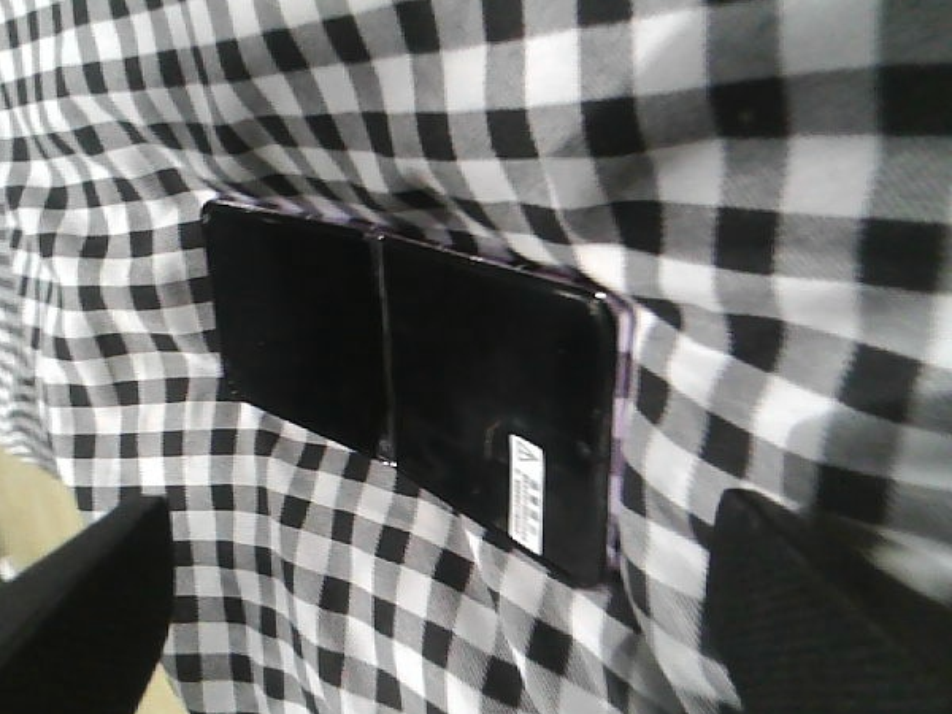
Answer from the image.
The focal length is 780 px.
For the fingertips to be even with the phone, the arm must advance 7.7 cm.
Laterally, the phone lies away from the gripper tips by 0.5 cm to the right.
